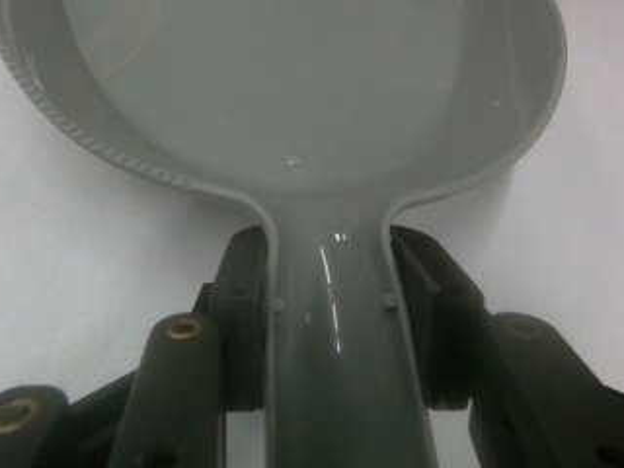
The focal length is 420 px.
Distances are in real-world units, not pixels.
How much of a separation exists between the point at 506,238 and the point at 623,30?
0.14m

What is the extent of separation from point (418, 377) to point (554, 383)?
0.03 meters

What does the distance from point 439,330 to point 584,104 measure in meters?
0.16

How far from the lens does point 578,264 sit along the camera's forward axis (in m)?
0.15

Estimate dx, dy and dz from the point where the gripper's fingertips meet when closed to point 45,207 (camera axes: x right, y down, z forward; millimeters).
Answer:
(-84, -14, 9)

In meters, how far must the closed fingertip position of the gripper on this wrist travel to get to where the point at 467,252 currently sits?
0.06

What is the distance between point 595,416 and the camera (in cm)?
5.3

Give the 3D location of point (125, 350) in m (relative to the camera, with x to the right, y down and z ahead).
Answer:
(-0.051, 0.032, 0.113)

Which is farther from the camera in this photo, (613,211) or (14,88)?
(613,211)

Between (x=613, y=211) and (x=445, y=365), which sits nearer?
(x=445, y=365)

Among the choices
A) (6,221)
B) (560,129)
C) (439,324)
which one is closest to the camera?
(439,324)

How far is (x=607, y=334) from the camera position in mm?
147

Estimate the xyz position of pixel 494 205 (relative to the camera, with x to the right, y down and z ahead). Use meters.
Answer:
(0.065, -0.010, 0.156)

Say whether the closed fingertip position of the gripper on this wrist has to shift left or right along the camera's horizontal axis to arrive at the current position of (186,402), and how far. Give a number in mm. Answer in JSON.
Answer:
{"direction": "left", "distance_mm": 20}

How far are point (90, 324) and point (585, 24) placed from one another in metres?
0.24

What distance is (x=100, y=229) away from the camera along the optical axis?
122mm

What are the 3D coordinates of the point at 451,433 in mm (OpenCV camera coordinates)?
(33, 48, 103)

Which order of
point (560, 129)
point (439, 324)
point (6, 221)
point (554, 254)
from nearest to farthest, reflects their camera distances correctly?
point (439, 324) → point (6, 221) → point (554, 254) → point (560, 129)

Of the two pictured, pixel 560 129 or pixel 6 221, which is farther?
pixel 560 129

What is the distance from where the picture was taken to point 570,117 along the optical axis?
0.18 metres

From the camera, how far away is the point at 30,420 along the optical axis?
52 mm

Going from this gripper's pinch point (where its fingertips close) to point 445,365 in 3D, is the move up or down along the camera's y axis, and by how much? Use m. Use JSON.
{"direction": "down", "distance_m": 0.017}

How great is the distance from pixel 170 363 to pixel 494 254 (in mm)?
121

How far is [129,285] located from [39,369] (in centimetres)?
3.1

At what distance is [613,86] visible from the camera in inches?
7.63

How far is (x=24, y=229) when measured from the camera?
0.387 feet

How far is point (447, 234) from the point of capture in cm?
14.4
